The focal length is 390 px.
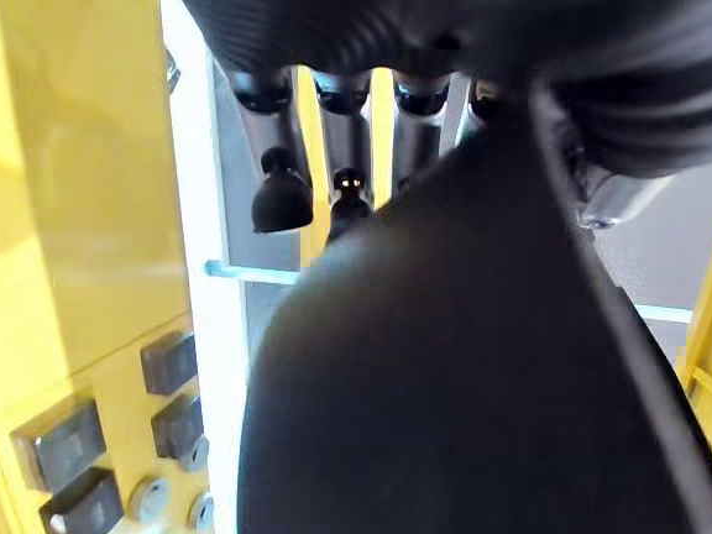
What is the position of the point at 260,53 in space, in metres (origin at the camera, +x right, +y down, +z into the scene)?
(-0.016, -0.037, 0.070)

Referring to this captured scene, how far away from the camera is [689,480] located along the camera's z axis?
0.125 feet

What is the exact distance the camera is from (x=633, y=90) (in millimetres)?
51

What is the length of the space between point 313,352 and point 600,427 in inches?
1.63

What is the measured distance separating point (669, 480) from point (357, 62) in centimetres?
7.0

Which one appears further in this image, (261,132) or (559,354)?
(261,132)

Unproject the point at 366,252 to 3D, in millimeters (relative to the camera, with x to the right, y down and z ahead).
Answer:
(2, -2, 67)

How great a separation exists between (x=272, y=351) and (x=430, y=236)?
34 mm

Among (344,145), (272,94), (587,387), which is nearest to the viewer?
(587,387)

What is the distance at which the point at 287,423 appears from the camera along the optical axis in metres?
0.061

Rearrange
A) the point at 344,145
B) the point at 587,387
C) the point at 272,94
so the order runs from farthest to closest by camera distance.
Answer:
the point at 344,145, the point at 272,94, the point at 587,387

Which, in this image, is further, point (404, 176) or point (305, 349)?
point (404, 176)

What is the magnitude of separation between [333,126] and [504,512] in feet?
0.385

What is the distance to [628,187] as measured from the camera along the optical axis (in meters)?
0.068

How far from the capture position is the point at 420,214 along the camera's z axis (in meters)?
0.064

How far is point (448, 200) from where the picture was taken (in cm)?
6.2

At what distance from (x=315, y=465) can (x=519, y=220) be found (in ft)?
0.155

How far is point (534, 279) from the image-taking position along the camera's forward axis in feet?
0.170

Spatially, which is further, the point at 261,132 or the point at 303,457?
the point at 261,132

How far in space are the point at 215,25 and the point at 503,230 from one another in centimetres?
5.5

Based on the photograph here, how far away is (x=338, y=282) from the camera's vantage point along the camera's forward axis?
0.067 m

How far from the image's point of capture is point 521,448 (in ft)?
0.150

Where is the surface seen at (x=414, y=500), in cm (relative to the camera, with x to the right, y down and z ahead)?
(0.8, 3.1, 4.9)
